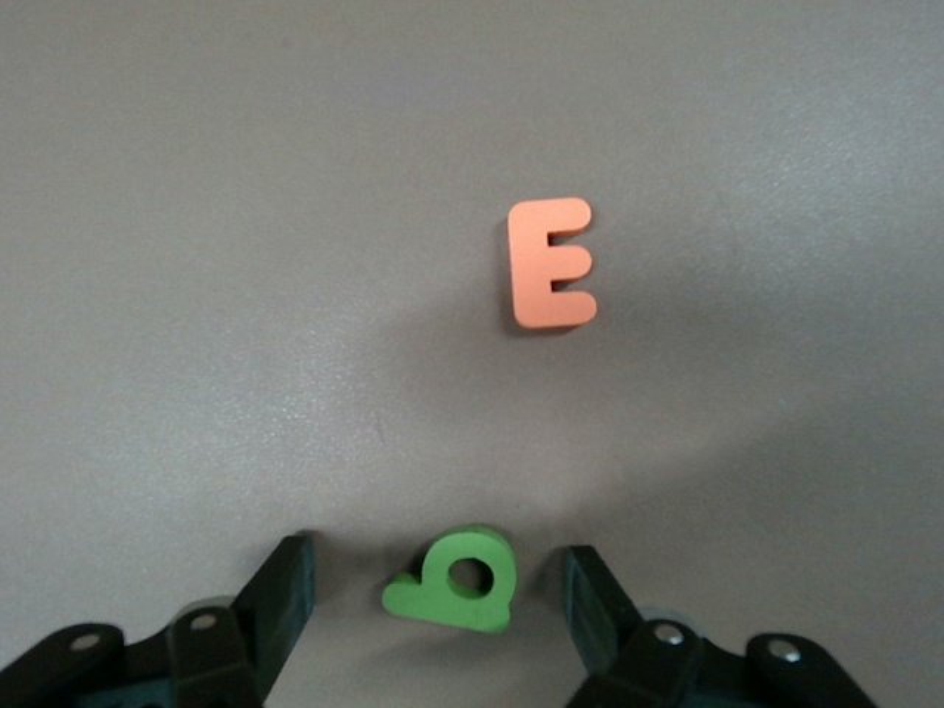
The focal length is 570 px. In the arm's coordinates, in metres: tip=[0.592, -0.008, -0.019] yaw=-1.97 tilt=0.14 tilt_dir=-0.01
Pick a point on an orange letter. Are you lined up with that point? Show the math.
Orange letter: pixel (542, 264)
Spot straight below the gripper: (440, 576)
Error right in the picture ≈ 0.031 m
Error up in the picture ≈ 0.085 m
Picture right, in the arm's axes = (cos(yaw), sin(yaw)) = (cos(-1.97), sin(-1.97)) = (-0.389, -0.921)
Picture up, in the arm's axes = (-sin(yaw), cos(yaw)) = (0.921, -0.389)
Move = error right × picture right + error up × picture up = 0.031 × (-0.389, -0.921) + 0.085 × (0.921, -0.389) = (0.066, -0.062) m
Target = tip + move = (0.592, -0.008) + (0.066, -0.062) = (0.658, -0.070) m
Distance to move = √(0.066² + (-0.062)²) = 0.091 m
Lined up (within 0.02 m)? 0.091 ≥ 0.02, so no
